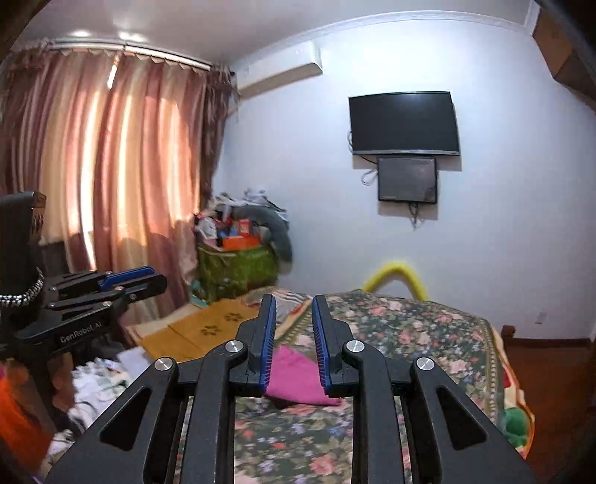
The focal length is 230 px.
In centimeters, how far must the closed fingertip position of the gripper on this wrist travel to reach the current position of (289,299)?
108.6

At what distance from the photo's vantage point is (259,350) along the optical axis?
76 mm

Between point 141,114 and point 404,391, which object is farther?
point 141,114

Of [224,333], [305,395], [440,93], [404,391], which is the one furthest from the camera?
[440,93]

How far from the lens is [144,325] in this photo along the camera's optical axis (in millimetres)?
1054

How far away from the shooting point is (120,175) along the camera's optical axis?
1301mm

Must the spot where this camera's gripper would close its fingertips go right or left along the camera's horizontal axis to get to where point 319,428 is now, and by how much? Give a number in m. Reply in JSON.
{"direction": "right", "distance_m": 0.055}

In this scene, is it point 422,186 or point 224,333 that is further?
point 422,186

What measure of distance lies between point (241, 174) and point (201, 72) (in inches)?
49.08

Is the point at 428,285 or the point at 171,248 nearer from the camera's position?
the point at 428,285

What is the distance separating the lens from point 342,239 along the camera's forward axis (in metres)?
1.685

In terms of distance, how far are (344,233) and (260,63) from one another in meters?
1.703

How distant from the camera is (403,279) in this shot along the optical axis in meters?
1.451

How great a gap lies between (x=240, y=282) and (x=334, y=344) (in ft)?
5.499

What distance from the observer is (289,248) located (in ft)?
6.121

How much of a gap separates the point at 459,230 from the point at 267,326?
1556 mm

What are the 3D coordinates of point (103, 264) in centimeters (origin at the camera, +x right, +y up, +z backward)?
(-134.6, -12.4, -124.4)

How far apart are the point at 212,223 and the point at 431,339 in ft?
6.116

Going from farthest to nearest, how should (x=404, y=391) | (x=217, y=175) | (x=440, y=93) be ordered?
(x=217, y=175)
(x=440, y=93)
(x=404, y=391)

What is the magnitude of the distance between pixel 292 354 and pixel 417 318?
1.532 feet

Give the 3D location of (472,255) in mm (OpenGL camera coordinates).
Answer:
(1184, -54, -1161)

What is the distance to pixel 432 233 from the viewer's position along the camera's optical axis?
4.278ft

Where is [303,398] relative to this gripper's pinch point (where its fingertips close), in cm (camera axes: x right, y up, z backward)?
(2.8, -31.2, -32.0)

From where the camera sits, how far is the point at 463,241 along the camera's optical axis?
1.184 meters

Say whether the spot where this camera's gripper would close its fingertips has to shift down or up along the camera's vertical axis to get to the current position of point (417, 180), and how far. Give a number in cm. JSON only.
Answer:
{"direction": "up", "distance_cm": 45.3}

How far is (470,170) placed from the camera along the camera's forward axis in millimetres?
1069

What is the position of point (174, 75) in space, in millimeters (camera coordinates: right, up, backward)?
(-1105, 1634, -1518)
